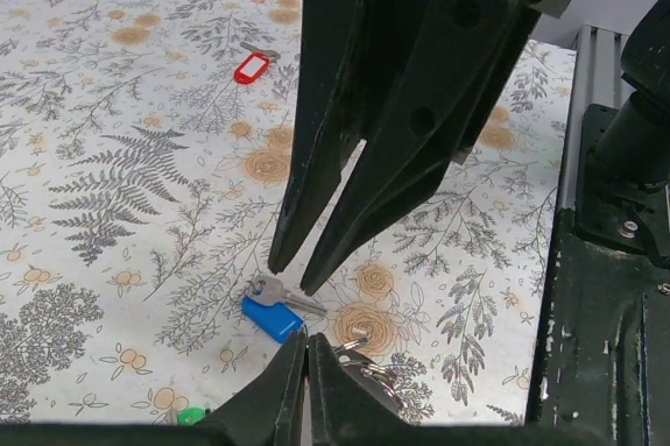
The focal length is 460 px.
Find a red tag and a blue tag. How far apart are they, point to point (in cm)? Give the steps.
Red tag: pixel (255, 65), depth ≈ 46.3 cm
Blue tag: pixel (275, 319), depth ≈ 28.7 cm
Gap in the image plane ≈ 24.9 cm
Depth gap = 46.3 - 28.7 = 17.6 cm
Distance = sqrt(gap in the image plane^2 + depth gap^2) = sqrt(24.9^2 + 17.6^2) = 30.5 cm
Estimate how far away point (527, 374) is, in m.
0.282
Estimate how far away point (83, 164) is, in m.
0.366
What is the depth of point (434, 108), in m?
0.139
